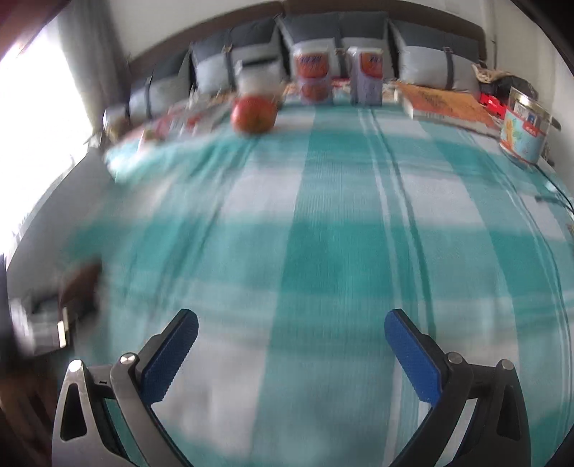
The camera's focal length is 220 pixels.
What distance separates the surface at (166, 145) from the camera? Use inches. approximately 14.6 in
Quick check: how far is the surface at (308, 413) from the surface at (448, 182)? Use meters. approximately 0.238 m
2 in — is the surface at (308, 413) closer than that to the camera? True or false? false
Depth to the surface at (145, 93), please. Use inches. approximately 37.5 in
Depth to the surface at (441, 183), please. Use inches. approximately 7.1 in
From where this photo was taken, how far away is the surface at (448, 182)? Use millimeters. approximately 181 mm
